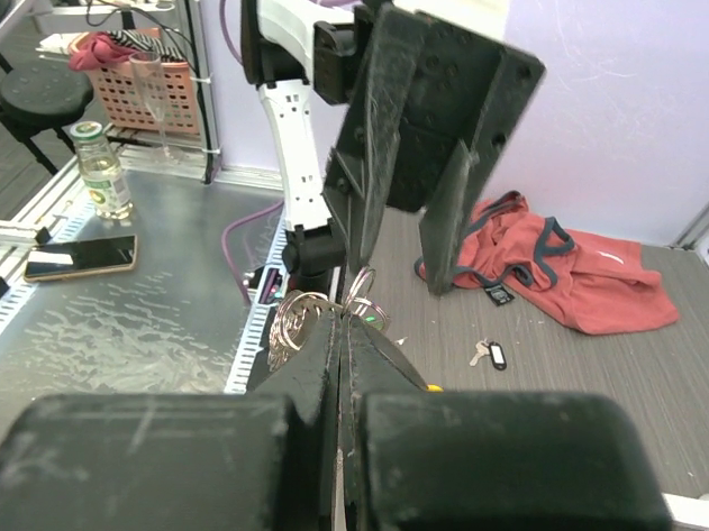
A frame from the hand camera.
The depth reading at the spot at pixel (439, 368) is 65.1 cm.
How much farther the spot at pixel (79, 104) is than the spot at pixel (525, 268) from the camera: 61.7 cm.
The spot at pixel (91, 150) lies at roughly 70.1 cm from the camera.
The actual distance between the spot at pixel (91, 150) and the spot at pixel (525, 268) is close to 74.8 cm.
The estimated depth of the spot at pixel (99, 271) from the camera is 70.0 cm.
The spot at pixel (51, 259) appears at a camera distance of 70.3 cm.
